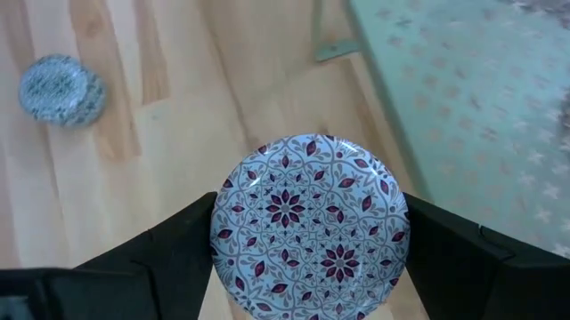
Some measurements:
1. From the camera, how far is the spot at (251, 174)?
about 85 millimeters
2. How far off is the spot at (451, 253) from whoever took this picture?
about 73 millimeters
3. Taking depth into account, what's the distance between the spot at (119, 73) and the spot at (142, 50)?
about 33 millimeters
